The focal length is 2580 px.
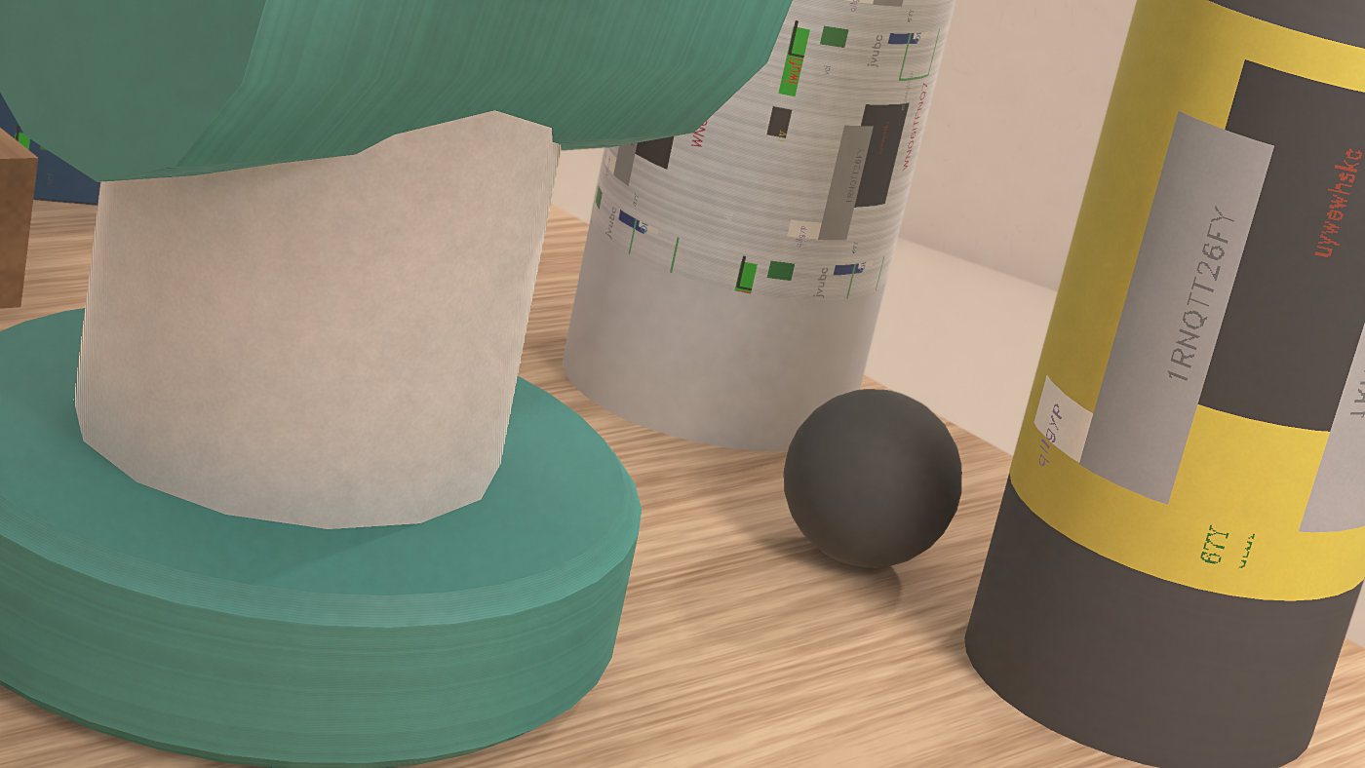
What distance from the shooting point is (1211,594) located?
1.654 feet

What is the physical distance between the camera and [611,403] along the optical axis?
633 millimetres

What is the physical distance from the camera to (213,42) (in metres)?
0.40

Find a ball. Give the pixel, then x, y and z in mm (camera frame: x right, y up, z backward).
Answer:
[873,478], at (41, -20, -556)

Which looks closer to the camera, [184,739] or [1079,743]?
[184,739]

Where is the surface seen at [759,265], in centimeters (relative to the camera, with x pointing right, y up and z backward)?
(1.8, 2.8, -61.0)

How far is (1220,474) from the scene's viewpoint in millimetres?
495

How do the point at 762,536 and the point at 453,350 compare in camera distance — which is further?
the point at 762,536

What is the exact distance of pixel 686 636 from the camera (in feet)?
1.74

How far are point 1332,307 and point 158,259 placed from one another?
215mm

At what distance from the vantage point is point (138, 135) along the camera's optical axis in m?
0.42

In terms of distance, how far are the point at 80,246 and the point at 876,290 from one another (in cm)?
20.5

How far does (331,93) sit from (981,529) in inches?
9.87

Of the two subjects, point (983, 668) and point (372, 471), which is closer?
point (372, 471)

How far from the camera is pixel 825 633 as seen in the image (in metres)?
0.55

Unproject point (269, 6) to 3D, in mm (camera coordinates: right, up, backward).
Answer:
(-62, 57, -390)

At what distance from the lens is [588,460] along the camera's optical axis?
0.52 metres

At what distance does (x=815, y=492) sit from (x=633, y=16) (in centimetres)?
15.1
